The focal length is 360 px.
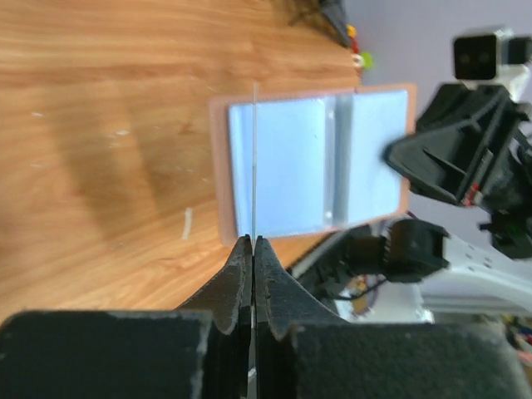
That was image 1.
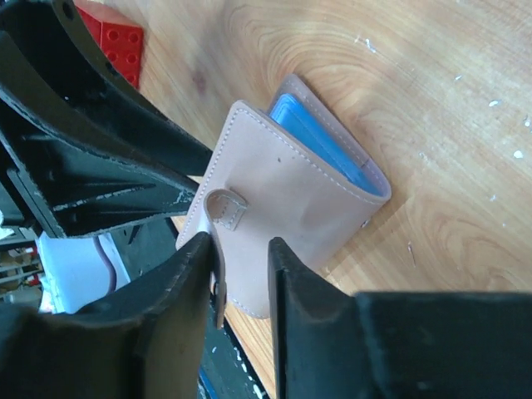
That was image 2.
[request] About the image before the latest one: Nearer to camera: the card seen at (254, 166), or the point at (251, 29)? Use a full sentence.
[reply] Between the card seen at (254, 166) and the point at (251, 29), the lens is nearest to the card seen at (254, 166).
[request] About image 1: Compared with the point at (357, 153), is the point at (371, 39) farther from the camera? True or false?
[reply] true
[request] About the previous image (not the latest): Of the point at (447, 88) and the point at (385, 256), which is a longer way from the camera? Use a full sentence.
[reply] Comparing the point at (385, 256) and the point at (447, 88), the more distant object is the point at (385, 256).
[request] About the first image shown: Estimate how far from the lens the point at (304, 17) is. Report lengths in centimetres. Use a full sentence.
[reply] The estimated depth of the point at (304, 17) from the camera is 61.1cm.
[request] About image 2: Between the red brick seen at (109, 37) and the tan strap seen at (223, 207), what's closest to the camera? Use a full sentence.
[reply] Of the red brick seen at (109, 37) and the tan strap seen at (223, 207), the camera is closer to the tan strap.
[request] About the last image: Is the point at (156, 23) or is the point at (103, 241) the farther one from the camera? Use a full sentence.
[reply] Of the point at (156, 23) and the point at (103, 241), the camera is farther from the point at (103, 241).
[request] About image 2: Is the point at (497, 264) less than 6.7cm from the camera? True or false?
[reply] false
